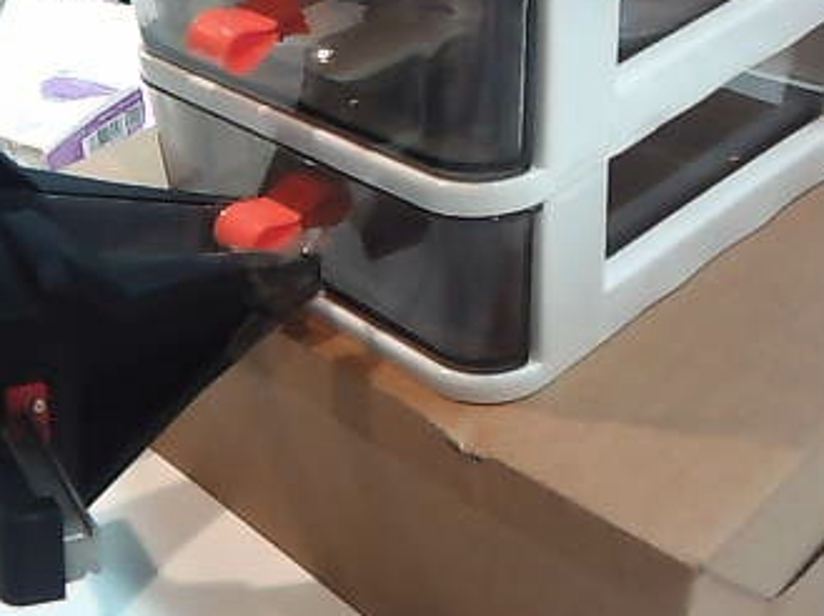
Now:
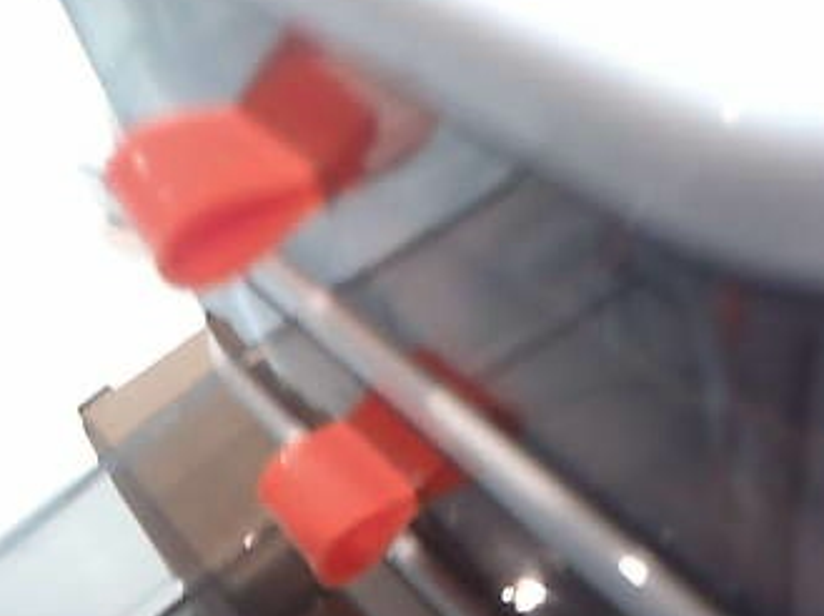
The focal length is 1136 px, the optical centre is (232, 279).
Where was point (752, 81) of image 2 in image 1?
out of view
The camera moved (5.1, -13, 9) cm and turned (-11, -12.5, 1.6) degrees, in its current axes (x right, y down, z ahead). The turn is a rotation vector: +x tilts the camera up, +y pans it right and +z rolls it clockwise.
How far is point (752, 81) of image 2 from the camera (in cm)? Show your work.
In image 1: out of view, so can't triangulate
Estimated depth ≈ 5.4 cm
